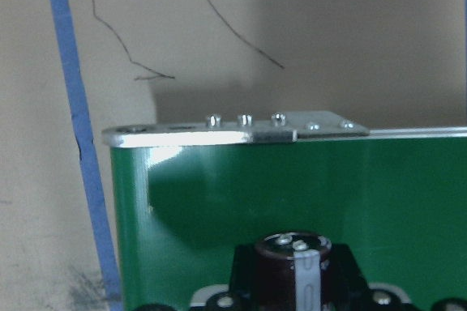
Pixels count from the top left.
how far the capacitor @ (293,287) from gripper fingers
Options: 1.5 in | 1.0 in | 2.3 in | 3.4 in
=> 1.0 in
